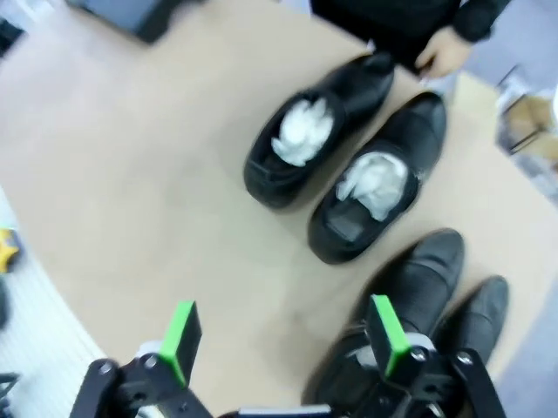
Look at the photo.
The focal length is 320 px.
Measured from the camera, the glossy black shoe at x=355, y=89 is 352 mm away.
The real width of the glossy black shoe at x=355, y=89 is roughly 74 mm.
